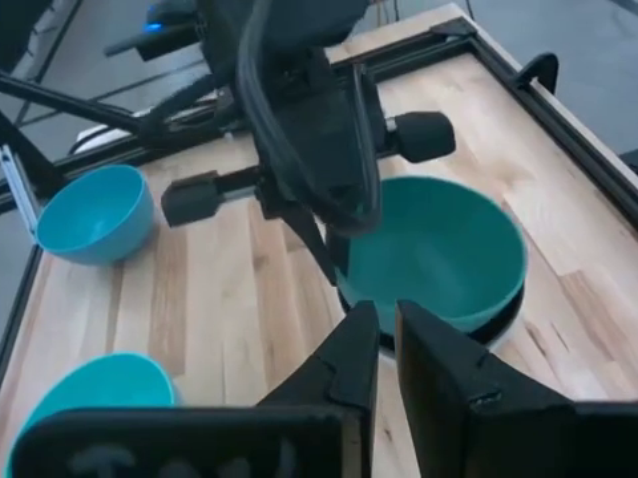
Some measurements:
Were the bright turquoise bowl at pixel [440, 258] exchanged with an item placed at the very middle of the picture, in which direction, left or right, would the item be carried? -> right
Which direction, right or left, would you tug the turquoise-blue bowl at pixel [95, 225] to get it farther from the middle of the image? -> left
